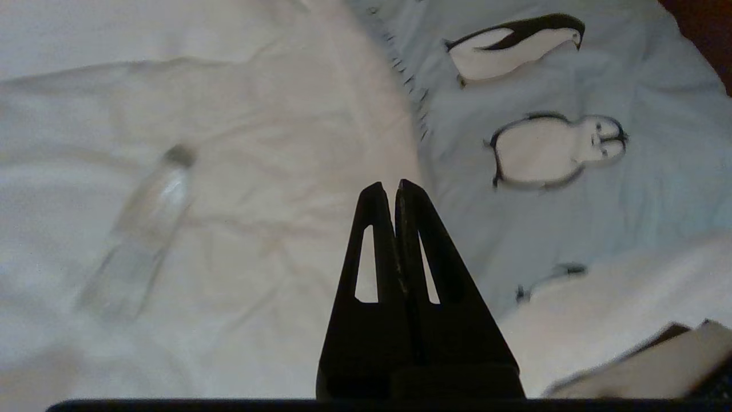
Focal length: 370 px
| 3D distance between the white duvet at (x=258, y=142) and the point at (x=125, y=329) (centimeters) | 29 |
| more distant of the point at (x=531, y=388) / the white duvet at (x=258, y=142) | white duvet at (x=258, y=142) |
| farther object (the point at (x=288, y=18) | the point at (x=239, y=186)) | point at (x=288, y=18) |
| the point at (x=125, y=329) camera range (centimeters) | 44 |
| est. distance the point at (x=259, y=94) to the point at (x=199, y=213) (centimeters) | 21 |
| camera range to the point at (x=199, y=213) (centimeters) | 50 |
